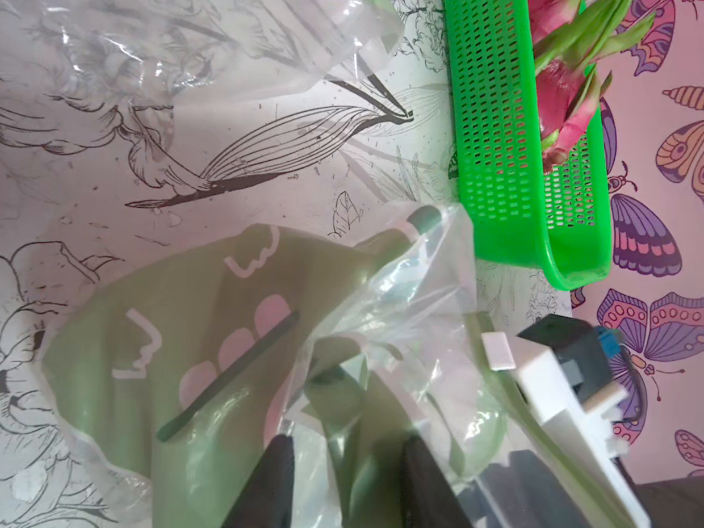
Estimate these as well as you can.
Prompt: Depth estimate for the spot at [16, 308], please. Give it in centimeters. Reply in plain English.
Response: The z-distance from the camera to the spot at [16, 308] is 15.7 centimeters.

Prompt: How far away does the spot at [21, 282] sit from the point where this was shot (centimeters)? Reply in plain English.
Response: Along the camera's viewing axis, the spot at [21, 282] is 15.9 centimeters out.

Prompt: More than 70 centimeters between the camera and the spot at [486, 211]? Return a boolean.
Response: False

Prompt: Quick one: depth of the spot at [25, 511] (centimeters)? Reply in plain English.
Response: From the viewpoint of this photo, the spot at [25, 511] is 15.9 centimeters away.

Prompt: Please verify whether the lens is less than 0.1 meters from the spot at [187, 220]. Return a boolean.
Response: False

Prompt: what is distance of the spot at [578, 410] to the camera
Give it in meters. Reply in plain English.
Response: In camera coordinates, the spot at [578, 410] has a depth of 0.170 meters.

